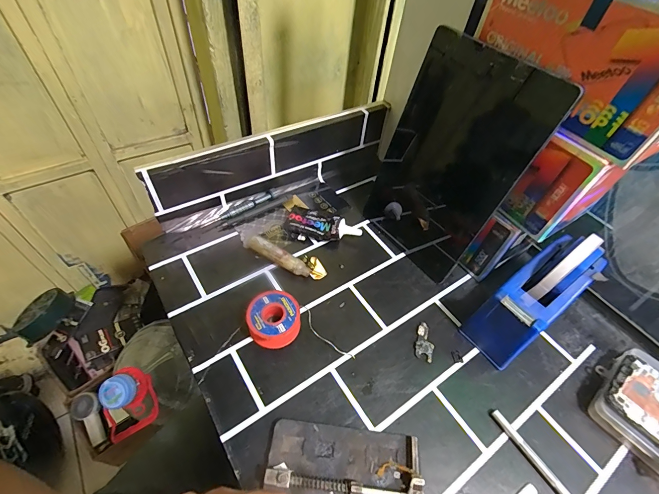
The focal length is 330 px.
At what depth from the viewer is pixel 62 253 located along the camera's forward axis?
38.31 inches

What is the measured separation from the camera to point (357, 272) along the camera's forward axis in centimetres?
41.8

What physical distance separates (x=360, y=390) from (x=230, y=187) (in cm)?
29.3

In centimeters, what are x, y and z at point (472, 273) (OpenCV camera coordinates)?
(18.3, 3.3, 42.6)

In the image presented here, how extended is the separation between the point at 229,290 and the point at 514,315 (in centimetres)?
30.0

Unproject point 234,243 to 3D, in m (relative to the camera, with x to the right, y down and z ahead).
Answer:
(-0.123, -0.005, 0.433)

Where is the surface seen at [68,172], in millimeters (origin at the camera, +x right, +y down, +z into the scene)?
(-649, -186, 831)

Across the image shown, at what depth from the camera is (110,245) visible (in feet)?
3.402

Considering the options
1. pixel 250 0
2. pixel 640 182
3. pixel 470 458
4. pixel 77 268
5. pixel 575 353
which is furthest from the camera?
pixel 77 268

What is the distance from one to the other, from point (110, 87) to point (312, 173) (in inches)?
24.62

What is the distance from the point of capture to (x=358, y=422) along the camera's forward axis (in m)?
0.312

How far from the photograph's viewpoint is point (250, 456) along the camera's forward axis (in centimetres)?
28.8

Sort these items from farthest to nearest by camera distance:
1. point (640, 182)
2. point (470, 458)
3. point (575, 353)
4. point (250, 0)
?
point (250, 0) → point (575, 353) → point (640, 182) → point (470, 458)

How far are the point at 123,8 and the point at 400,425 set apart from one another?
0.942m

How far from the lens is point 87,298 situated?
1026 millimetres

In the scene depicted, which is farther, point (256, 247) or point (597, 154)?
point (256, 247)

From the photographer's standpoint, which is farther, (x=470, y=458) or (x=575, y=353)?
(x=575, y=353)

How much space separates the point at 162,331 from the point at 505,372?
716 millimetres

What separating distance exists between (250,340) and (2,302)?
1.045 m

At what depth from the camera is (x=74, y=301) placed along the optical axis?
97.5cm

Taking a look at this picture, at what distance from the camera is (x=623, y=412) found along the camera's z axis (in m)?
0.306

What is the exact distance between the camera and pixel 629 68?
0.772 ft
